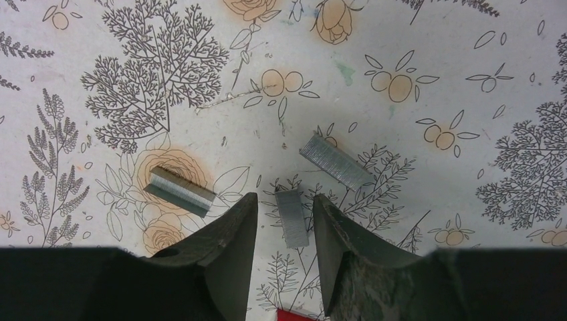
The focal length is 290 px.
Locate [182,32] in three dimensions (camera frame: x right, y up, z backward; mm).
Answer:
(-47, 60, -132)

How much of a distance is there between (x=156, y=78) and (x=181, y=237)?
3.59 inches

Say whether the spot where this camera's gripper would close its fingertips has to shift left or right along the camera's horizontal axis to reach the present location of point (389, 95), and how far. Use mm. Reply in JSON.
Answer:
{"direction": "right", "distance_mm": 50}

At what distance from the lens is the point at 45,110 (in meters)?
0.148

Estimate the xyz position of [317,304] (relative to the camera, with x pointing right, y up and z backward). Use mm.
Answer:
(20, -91, -187)

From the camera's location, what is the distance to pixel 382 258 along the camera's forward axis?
6.6 cm

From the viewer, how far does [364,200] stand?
15.9 centimetres

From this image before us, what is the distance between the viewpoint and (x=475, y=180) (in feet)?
0.500

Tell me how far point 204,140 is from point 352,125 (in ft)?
0.249

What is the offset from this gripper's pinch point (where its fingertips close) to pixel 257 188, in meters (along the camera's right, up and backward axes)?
(-0.015, 0.005, -0.010)

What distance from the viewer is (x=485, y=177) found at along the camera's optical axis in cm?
15.2

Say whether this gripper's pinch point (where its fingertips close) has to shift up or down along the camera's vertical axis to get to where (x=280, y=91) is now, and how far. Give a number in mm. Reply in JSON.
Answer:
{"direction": "up", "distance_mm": 53}

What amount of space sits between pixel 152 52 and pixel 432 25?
0.129 metres

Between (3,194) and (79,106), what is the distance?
0.256 ft

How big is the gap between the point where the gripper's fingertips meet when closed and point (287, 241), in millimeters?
34

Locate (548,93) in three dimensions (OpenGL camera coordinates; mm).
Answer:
(124, 33, -135)

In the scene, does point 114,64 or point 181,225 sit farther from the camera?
point 181,225

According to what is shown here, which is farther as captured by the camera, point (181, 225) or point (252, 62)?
point (181, 225)

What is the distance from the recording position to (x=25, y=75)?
0.465ft

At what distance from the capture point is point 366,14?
127mm

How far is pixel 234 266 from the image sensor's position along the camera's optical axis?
84mm

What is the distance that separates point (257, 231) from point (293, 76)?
0.292 ft

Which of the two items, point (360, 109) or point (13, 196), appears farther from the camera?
point (13, 196)

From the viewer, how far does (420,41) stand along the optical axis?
0.130 meters

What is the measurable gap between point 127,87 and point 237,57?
2.26 inches
